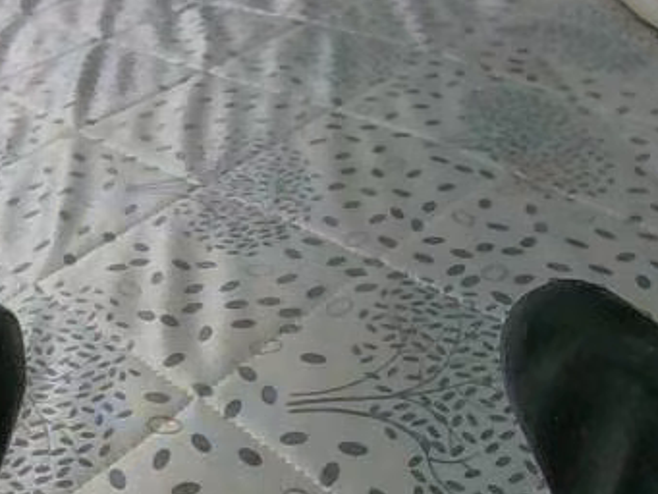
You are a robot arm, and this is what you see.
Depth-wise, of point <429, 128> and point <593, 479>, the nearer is point <593, 479>.
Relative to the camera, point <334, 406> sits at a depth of 0.265m.
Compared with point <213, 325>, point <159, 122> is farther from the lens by 0.139m.
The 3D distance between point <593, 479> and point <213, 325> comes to 0.226m.
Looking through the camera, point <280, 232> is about 0.348m away.
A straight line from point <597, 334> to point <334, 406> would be 0.183m long.
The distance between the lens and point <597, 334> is 0.089m.
